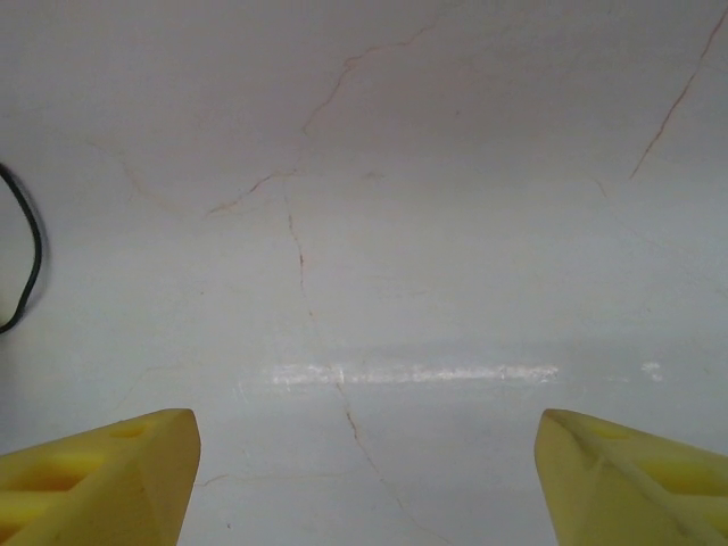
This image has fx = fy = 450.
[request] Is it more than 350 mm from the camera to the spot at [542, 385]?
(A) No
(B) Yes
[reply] (A) No
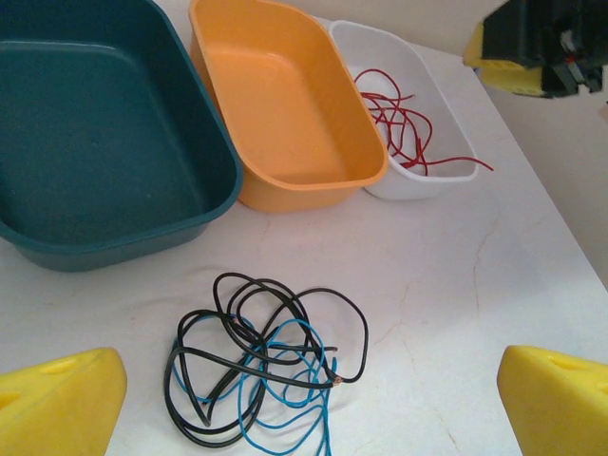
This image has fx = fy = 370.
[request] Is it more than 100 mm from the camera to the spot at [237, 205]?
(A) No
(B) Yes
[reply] (B) Yes
